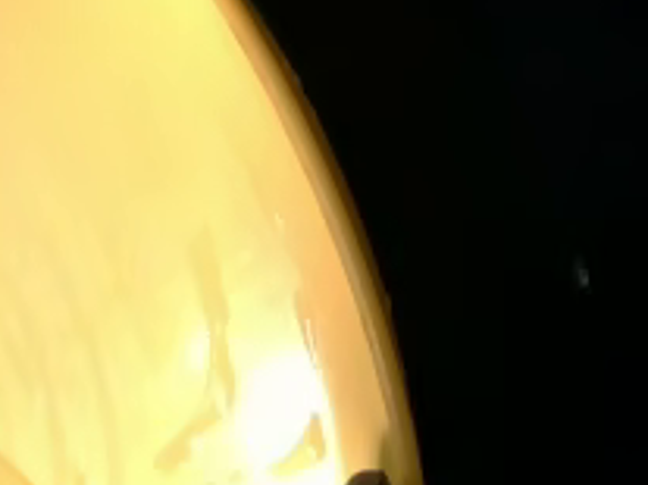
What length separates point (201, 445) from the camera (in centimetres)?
10.3

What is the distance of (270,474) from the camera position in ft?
0.329

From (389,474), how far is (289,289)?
0.063ft

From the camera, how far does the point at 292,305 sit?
0.096 metres

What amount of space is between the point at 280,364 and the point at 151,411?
0.61 inches

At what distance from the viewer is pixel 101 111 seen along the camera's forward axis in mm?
102

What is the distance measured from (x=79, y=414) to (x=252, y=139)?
0.035 metres

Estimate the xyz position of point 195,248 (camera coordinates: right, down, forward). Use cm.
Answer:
(-1.2, 0.0, 10.0)

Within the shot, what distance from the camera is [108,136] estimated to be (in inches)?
4.01

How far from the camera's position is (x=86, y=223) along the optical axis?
0.342 ft

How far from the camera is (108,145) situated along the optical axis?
0.102 meters

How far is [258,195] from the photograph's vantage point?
9.6 centimetres

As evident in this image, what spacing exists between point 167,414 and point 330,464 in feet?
0.058

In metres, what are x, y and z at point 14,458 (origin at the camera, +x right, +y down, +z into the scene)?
(-0.033, 0.023, 0.113)

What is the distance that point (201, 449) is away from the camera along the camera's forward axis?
103mm

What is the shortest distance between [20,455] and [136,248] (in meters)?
0.028

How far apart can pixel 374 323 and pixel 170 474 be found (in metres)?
0.028

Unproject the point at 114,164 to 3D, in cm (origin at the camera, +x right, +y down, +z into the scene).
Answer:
(-2.1, -0.8, 10.2)
